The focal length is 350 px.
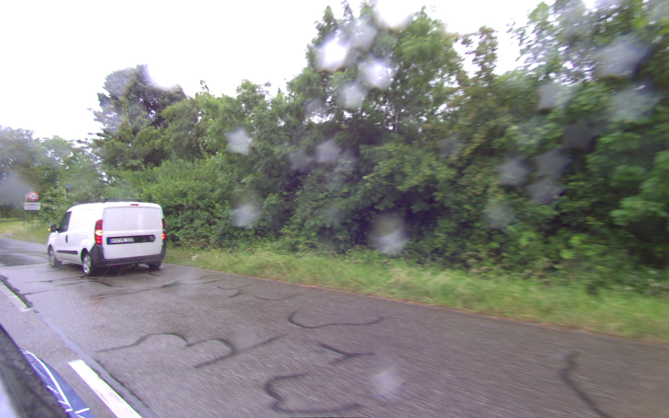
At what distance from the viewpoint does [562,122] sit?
665 cm

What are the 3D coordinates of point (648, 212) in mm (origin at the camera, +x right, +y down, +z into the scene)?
(5019, 70, 5469)

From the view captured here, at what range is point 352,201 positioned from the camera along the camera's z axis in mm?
8701

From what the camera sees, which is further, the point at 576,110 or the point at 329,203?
the point at 329,203

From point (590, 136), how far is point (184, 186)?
11113 mm

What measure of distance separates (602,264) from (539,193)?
1.67 m

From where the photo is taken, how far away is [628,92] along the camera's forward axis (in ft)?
19.5

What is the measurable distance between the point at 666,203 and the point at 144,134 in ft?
74.2

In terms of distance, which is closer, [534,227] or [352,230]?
[534,227]

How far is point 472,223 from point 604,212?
90.9 inches

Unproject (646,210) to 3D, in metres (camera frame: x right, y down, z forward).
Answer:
(4.94, 0.04, 5.41)

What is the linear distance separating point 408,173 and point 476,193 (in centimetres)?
144

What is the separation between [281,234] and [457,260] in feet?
17.0

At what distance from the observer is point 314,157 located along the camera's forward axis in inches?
463

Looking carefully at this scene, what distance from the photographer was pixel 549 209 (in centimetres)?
642

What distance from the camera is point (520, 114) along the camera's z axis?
7291 millimetres

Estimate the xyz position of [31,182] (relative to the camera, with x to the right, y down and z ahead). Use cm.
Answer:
(-3816, -314, 4448)

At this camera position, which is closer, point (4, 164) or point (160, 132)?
point (160, 132)

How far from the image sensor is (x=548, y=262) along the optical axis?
260 inches

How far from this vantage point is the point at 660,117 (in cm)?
602

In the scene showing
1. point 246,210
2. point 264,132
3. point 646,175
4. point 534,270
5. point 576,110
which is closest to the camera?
point 646,175

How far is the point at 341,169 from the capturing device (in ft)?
30.8

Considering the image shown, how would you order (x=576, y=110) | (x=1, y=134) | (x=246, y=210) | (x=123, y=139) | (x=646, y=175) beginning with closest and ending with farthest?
(x=646, y=175) < (x=576, y=110) < (x=246, y=210) < (x=123, y=139) < (x=1, y=134)
